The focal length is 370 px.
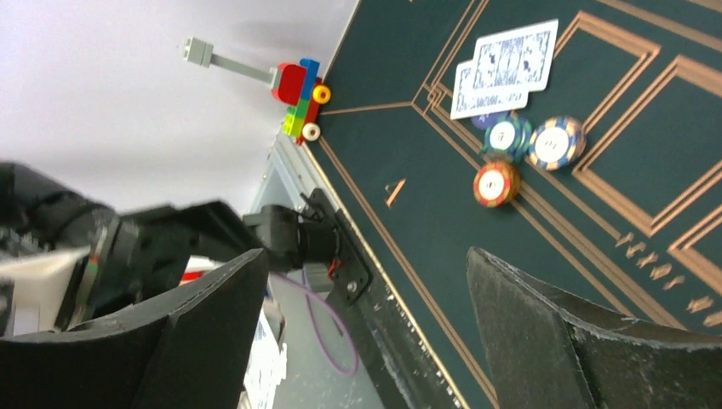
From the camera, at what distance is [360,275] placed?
52.4 centimetres

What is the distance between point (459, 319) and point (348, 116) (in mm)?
343

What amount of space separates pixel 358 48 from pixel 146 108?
14.18 inches

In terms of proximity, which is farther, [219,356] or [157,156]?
[157,156]

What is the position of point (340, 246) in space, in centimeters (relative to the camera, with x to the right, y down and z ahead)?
(-4.2, 5.6, 56.2)

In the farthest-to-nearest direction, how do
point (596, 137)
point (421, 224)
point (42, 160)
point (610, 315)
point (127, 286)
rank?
point (42, 160)
point (421, 224)
point (596, 137)
point (127, 286)
point (610, 315)

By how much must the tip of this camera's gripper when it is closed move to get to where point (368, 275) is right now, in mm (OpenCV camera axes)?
(2, 65, 365)

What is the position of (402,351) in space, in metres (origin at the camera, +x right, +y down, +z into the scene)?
(0.043, 0.179, 0.465)

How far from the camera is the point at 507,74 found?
0.370 metres

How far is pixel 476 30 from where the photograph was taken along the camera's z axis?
1.328 feet

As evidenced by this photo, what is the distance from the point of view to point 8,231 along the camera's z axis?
0.227 metres

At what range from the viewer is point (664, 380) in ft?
0.166

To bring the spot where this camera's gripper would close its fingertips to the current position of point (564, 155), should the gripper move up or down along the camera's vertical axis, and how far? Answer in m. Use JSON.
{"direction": "up", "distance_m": 0.071}

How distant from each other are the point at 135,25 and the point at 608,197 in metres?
0.619

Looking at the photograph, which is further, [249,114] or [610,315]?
[249,114]

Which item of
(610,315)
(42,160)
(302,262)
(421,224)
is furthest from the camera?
(42,160)

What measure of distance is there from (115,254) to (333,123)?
44.2 cm

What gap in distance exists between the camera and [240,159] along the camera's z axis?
75.0 centimetres

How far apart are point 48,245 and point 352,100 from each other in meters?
0.430

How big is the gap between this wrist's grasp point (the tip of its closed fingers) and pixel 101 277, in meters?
0.159

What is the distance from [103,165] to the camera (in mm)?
633

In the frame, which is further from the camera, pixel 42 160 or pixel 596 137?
pixel 42 160

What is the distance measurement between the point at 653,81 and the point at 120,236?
0.382 m

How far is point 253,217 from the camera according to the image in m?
0.483

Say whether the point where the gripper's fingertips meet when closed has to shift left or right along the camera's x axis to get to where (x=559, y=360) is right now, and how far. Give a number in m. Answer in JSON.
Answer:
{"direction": "right", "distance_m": 0.042}

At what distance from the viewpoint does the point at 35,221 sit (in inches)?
9.16

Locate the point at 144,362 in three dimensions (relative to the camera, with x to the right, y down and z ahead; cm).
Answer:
(-4.2, 2.8, 6.8)
